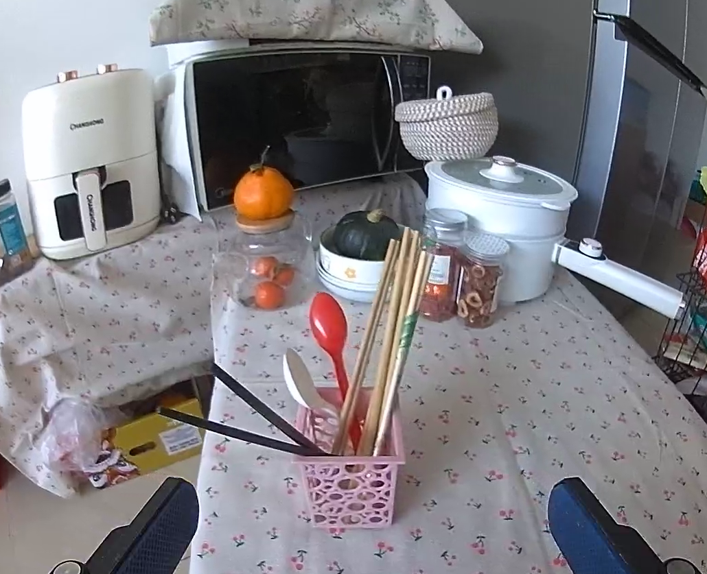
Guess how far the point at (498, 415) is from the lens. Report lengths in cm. 42.9 centimetres.
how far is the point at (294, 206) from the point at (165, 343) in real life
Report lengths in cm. Around 34.1 centimetres, point to point.
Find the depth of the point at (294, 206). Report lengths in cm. It's about 77.4 centimetres away.
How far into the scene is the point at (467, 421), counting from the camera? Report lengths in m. 0.423 metres or so.
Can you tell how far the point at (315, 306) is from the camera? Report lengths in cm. The camera is 32.2 centimetres from the point at (315, 306).
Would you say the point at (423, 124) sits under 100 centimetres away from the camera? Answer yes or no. yes
